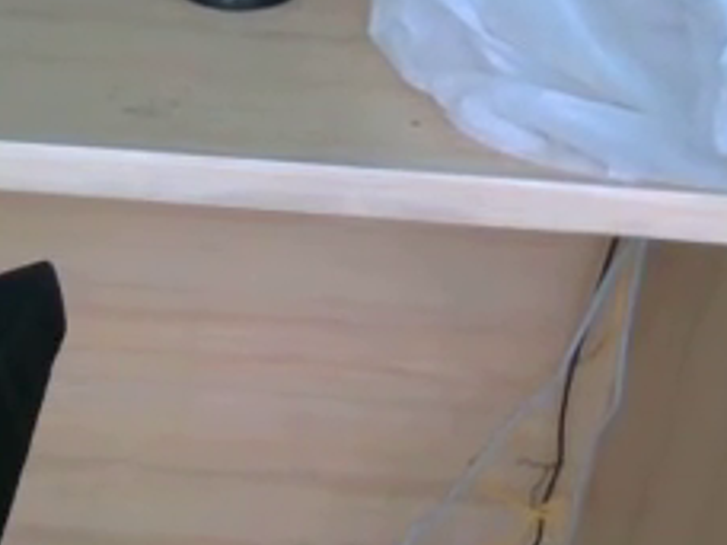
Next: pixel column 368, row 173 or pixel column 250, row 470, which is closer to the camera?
Should be pixel column 368, row 173.
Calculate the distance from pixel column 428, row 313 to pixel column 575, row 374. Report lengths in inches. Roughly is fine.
I get 6 inches.
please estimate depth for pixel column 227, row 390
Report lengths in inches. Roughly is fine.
Close to 40 inches.
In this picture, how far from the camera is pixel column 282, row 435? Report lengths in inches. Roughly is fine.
Pixel column 282, row 435 sits about 41 inches away.
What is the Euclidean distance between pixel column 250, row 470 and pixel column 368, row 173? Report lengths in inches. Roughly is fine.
It comes to 31 inches.
